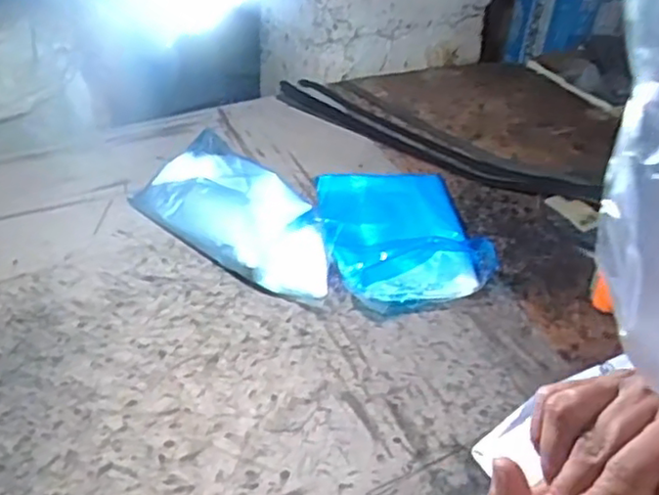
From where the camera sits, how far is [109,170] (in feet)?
4.182

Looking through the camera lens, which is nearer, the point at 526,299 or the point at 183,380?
the point at 183,380

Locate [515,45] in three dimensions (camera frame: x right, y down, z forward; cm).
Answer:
(50.1, -54.3, 182.0)

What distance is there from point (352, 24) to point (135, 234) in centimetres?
71.1

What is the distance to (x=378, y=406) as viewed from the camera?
85.1 centimetres

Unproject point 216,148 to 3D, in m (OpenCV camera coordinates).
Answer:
(-0.198, -0.174, 1.192)

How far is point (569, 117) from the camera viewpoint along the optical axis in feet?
4.764

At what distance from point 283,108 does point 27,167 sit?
528 mm

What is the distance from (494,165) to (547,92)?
0.373m

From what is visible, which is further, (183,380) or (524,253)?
(524,253)

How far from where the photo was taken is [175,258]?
3.542 ft

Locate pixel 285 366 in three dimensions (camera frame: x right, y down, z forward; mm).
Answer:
(-58, 158, 903)

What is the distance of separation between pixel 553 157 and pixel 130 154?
0.830 m

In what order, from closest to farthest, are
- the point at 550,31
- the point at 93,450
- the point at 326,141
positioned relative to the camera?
the point at 93,450, the point at 326,141, the point at 550,31

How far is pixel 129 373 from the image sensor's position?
0.891 metres

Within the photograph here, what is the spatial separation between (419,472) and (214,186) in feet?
1.819

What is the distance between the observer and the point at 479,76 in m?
1.638

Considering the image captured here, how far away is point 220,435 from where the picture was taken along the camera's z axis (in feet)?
2.682

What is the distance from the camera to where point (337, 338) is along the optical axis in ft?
3.090

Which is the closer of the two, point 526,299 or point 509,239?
point 526,299

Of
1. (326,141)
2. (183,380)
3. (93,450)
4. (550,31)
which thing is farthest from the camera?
(550,31)

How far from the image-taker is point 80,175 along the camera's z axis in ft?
4.132

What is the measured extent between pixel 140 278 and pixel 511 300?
561 mm
